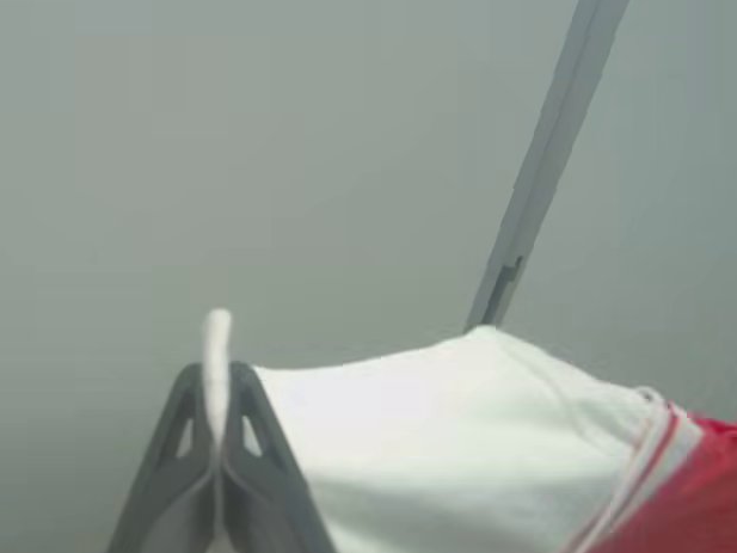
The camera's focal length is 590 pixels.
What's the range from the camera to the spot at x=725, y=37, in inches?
Estimated at 24.4 in.
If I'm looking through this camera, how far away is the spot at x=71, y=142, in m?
Depth: 0.377 m.
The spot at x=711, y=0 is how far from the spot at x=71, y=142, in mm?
approx 555 mm
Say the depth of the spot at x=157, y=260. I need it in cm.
The spot at x=157, y=260 sits about 43.7 cm away.
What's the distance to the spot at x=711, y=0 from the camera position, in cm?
The spot at x=711, y=0 sits about 59.8 cm away.
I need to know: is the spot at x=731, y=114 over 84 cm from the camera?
nope
